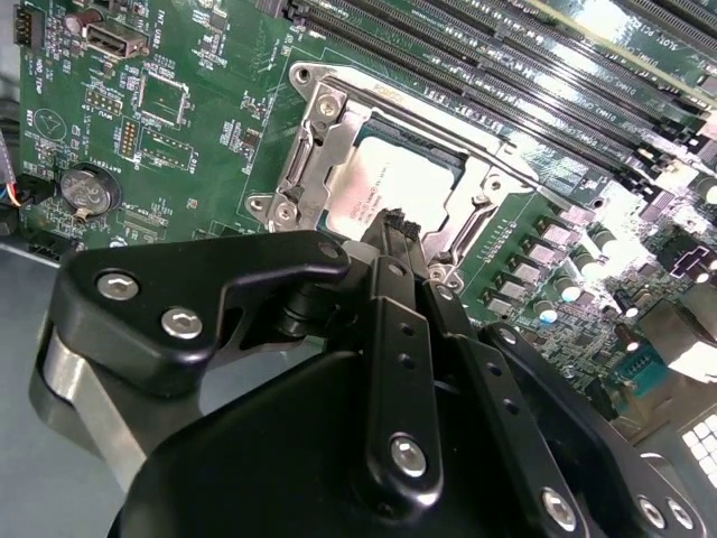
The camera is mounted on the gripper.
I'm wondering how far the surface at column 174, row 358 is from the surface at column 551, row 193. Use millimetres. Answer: Roughly 157 mm
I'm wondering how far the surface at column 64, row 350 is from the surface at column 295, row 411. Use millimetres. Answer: Roughly 39 mm
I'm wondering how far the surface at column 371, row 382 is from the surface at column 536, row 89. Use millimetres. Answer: Roughly 126 mm
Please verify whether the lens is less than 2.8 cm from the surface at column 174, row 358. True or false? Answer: False
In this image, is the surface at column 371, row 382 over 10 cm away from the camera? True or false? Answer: False
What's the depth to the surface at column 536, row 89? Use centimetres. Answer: Roughly 15.2 cm
